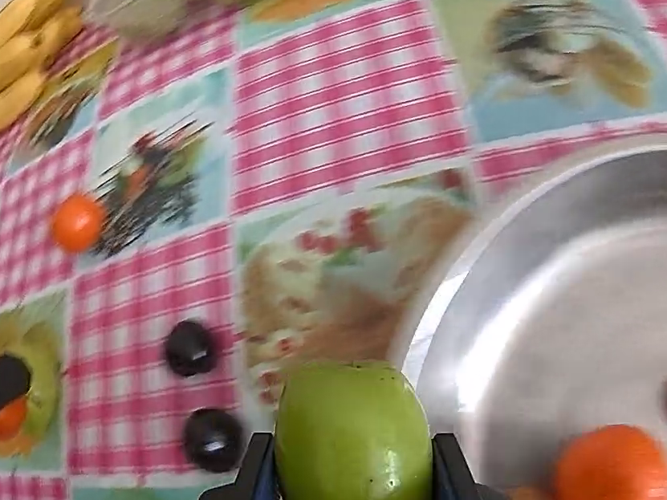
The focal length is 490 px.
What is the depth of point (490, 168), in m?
0.204
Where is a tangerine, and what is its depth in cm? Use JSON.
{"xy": [612, 485], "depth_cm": 12.8}
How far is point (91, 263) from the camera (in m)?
0.275
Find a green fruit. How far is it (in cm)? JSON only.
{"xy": [352, 441], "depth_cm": 10.0}
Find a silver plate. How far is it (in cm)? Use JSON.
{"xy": [656, 253], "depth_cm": 16.9}
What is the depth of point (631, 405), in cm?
16.1
